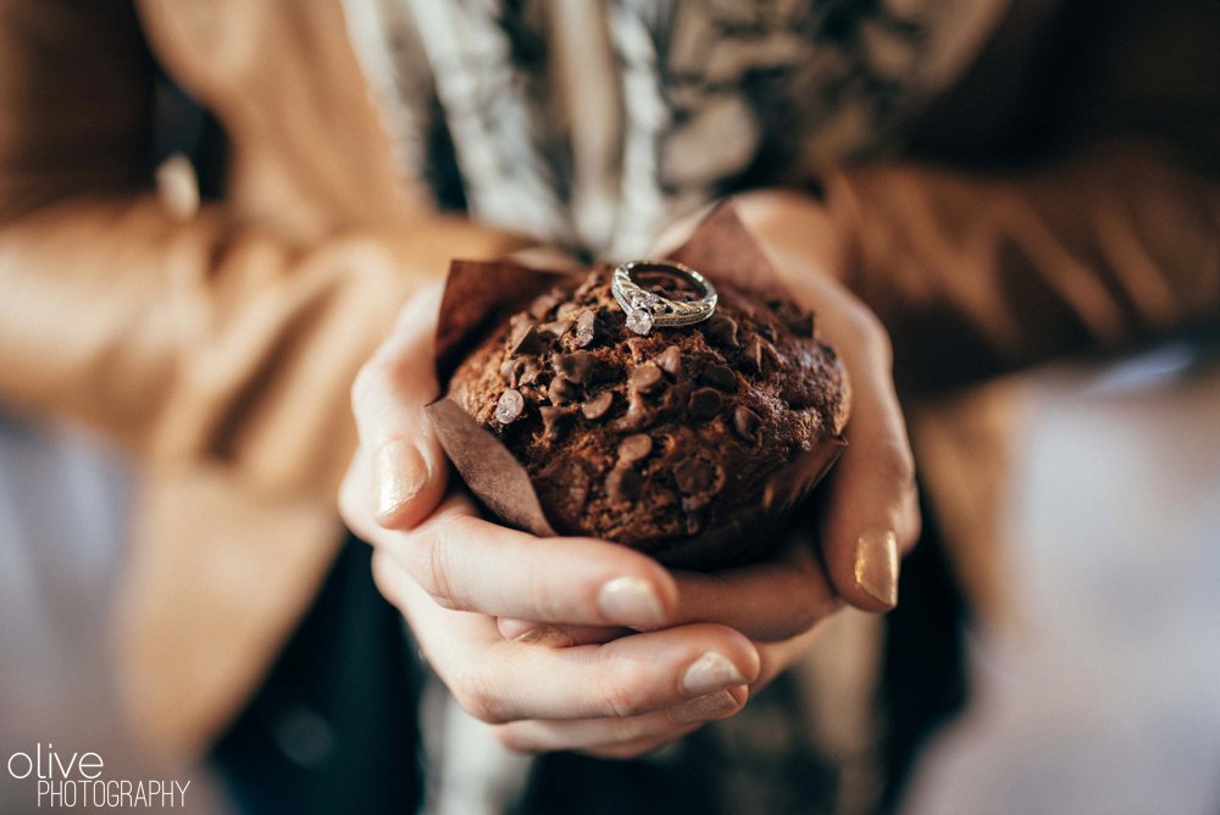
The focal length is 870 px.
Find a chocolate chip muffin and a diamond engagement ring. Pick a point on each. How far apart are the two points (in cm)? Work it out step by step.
Chocolate chip muffin: at (653, 408), depth ≈ 16.1 cm
Diamond engagement ring: at (658, 304), depth ≈ 16.4 cm
Gap across the image ≈ 2.0 cm
Depth gap = 16.4 − 16.1 = 0.3 cm
Total distance = √(gap across the image² + depth gap²) = √(2.0² + 0.3²) = 2.0 cm
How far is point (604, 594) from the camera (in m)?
0.143
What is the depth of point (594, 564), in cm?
14.4
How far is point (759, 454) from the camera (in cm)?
16.3
